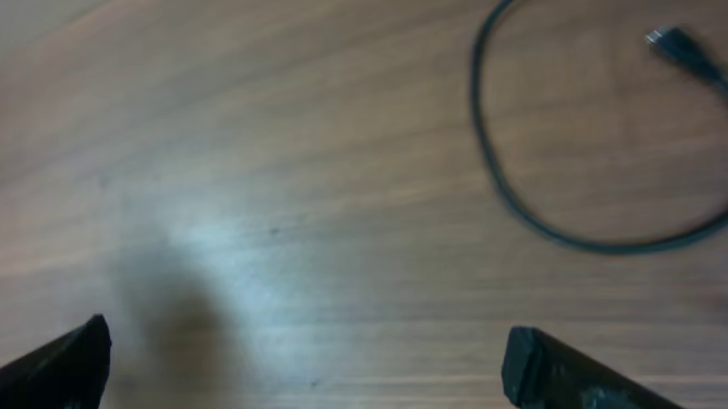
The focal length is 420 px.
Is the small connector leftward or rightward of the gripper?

right

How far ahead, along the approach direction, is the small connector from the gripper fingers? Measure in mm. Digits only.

202

